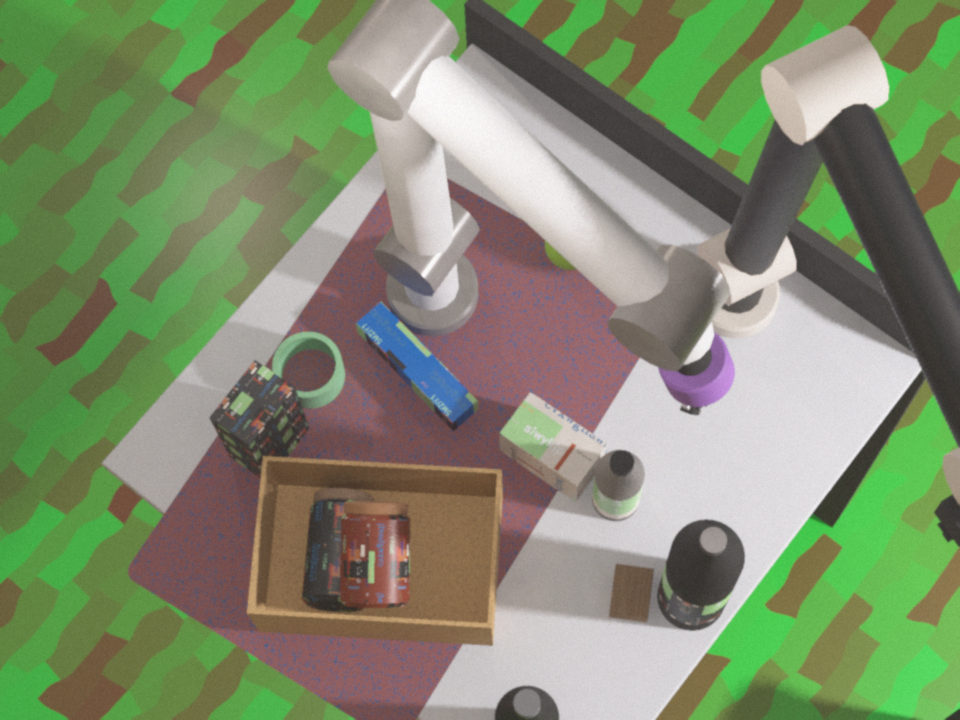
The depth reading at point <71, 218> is 3.66 metres.
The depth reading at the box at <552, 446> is 2.49 metres.
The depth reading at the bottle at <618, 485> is 2.40 metres.
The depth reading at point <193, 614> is 2.51 metres.
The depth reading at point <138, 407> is 3.54 metres.
